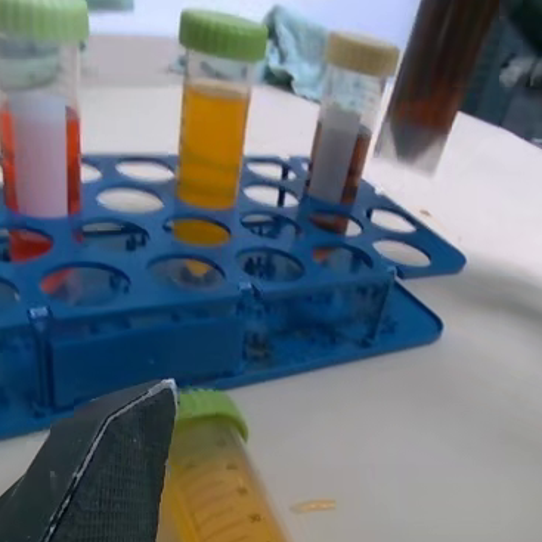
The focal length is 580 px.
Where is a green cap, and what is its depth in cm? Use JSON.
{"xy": [223, 36], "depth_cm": 21.4}
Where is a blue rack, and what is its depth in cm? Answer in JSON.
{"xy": [124, 284], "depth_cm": 19.7}
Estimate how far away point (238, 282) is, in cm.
20.7
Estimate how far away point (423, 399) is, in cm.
24.7
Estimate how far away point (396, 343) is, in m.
0.270
